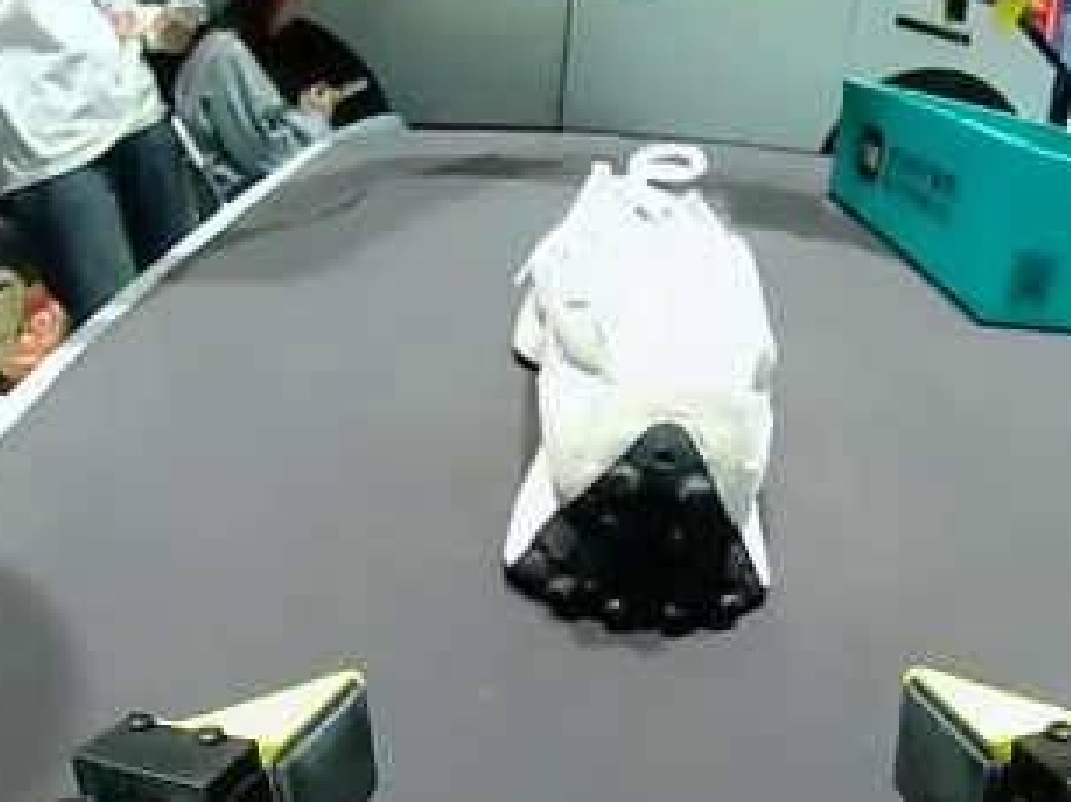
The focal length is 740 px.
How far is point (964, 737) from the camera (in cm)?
8.7
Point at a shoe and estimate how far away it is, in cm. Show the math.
Pixel: (645, 341)
Opposite edges: (537, 385), (768, 391)
Span in pixels = √((768 − 537)² + (391 − 385)²) = 231 px
True span ≈ 7.4 cm
Depth = focal length × true span ÷ span in pixels = 740 × 7.4 ÷ 231 = 23.7 cm
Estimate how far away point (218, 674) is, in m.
0.200
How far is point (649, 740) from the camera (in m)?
0.201
